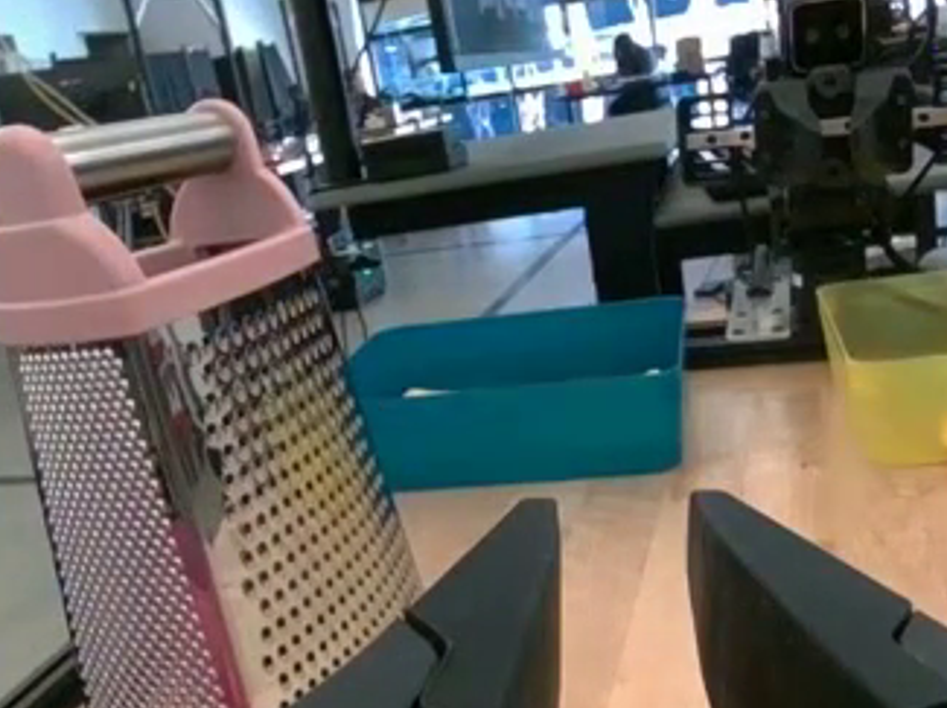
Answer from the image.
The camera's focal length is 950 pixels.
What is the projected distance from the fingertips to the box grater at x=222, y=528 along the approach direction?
19.7 centimetres
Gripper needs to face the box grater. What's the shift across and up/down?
11.9 centimetres to the left, then 11.5 centimetres down
